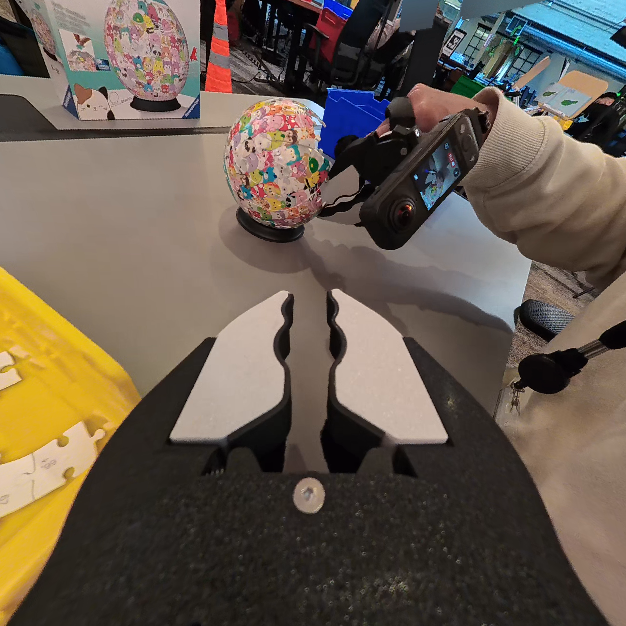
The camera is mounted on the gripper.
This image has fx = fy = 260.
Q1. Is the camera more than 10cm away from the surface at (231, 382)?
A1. No.

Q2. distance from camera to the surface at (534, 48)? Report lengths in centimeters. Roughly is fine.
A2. 452cm.

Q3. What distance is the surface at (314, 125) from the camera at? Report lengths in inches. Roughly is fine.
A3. 10in.

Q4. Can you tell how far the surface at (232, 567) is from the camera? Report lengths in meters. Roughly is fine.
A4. 0.04m.

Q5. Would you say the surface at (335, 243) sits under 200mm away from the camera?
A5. No.

